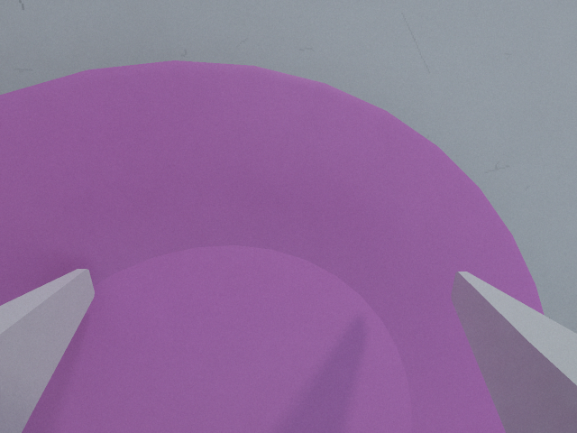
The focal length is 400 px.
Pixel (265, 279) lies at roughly 128 mm from the camera.
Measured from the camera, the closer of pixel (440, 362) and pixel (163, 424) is pixel (163, 424).
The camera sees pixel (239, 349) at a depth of 127 mm.
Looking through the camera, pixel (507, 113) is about 154 mm away.
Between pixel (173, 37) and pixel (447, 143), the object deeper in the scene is pixel (447, 143).
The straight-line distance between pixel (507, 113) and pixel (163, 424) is 163 mm.
